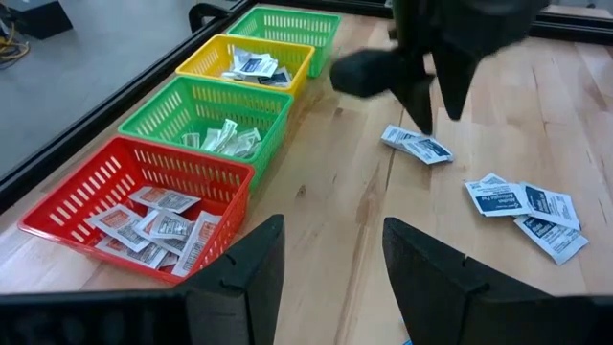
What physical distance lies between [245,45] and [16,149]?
188.9cm

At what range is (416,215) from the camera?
32.3 cm

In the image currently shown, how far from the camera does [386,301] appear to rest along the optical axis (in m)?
0.271

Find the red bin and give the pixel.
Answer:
(145, 187)

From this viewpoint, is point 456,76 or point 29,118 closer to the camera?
point 456,76

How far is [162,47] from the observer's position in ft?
8.137

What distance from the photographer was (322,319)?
260mm

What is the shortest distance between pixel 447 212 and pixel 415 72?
146 millimetres

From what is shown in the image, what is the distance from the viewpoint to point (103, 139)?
0.399 meters

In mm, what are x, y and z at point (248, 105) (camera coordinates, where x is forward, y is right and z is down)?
(375, -73, -88)

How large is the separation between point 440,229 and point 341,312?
12.9cm

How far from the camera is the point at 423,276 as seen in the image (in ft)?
0.252

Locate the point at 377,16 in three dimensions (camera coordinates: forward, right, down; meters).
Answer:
(0.649, 0.145, -0.341)

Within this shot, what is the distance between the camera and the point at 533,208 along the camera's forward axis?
0.307 metres

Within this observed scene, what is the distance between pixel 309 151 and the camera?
1.278ft

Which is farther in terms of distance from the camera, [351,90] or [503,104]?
[503,104]

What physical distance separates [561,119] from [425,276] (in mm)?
479

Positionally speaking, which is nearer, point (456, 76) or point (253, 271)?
point (253, 271)
